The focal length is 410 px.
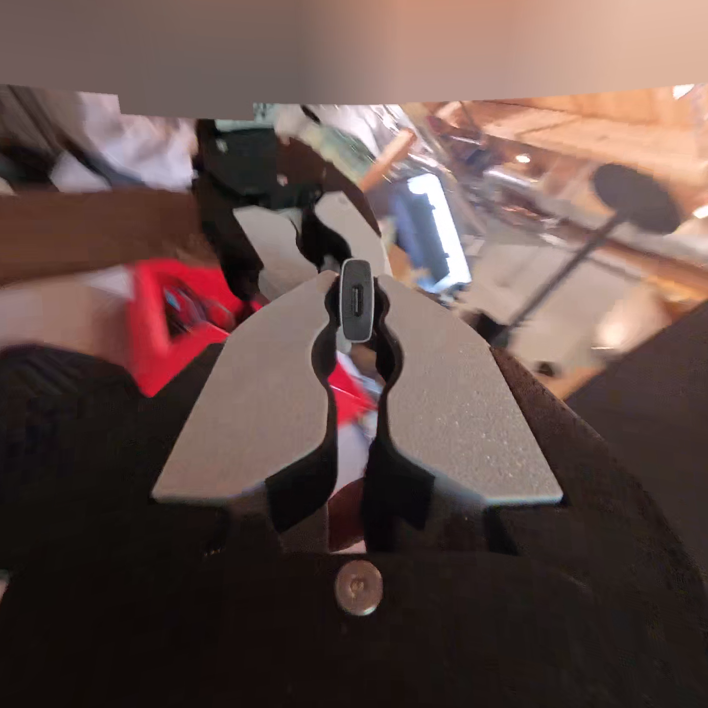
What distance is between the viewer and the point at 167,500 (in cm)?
6.7

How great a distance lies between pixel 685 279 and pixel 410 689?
571.0cm

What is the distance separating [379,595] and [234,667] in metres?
0.017

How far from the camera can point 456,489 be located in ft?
0.225

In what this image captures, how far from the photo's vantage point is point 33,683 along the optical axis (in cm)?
4.7

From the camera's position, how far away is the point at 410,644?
0.050 meters

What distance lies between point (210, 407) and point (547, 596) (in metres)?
0.061

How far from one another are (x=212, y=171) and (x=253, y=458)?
189 millimetres

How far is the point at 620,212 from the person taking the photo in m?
1.661

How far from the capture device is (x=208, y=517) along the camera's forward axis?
6.5 centimetres

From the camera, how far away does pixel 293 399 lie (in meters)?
0.083

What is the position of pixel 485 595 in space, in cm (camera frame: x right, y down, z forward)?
(1.6, 2.8, 5.3)

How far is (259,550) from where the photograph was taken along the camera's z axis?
0.197 ft

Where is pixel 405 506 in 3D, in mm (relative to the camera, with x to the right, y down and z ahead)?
(9, 26, 77)

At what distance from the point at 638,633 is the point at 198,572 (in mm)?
52

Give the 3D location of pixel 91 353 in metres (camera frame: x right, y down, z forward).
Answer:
(-0.248, -0.004, 0.393)

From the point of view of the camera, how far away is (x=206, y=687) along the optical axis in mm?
47
